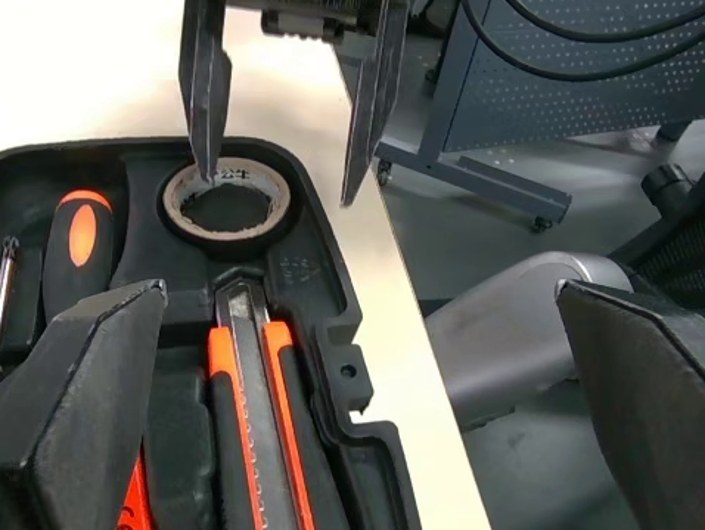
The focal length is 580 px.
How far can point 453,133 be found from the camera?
1.177 metres

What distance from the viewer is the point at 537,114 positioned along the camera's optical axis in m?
1.202

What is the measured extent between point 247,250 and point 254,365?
0.049 metres

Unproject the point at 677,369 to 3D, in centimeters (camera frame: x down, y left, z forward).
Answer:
(1.3, -4.0, 7.3)

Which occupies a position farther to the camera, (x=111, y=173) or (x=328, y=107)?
(x=328, y=107)

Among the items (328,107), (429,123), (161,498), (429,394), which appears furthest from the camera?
(429,123)

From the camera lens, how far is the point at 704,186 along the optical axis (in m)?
0.554

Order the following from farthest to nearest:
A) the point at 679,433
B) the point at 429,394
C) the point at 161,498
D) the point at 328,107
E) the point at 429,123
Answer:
the point at 429,123, the point at 328,107, the point at 429,394, the point at 161,498, the point at 679,433

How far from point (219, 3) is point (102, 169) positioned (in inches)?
3.42

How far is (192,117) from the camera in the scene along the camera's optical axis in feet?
0.715

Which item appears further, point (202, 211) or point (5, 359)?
point (202, 211)

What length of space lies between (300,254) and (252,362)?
0.047 m

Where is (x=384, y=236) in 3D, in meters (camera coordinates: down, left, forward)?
(-0.012, -0.014, 0.260)

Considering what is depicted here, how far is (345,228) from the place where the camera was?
0.854 feet

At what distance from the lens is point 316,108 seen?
31.5cm

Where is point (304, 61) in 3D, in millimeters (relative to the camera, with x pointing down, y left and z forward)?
(-120, 29, 343)

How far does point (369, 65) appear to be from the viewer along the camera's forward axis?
211 millimetres

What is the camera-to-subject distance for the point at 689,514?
0.071 meters

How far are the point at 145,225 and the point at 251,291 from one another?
0.163 feet

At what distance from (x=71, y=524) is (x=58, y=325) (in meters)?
0.026

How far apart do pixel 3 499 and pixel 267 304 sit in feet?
0.519

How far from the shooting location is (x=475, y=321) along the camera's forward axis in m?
0.437

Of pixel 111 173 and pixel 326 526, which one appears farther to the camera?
pixel 111 173
